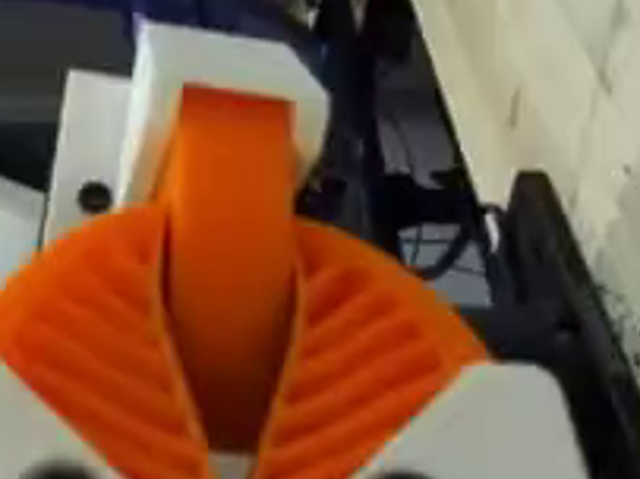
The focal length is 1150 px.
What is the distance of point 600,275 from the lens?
432mm

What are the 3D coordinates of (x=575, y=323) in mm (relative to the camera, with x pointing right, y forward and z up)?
(90, 424, -29)

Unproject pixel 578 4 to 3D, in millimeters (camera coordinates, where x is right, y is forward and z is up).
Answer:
(100, 459, 92)

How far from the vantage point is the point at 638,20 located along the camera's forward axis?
402mm

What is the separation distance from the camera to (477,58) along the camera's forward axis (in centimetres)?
59.5

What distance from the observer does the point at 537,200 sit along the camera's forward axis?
0.472 meters

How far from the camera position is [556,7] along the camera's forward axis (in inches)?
19.00

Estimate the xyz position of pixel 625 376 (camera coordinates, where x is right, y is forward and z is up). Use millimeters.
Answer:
(101, 400, -45)

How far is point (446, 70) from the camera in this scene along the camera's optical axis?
649 mm

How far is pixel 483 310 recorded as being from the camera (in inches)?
16.99

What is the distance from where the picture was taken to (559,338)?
0.416 meters

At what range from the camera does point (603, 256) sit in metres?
0.429
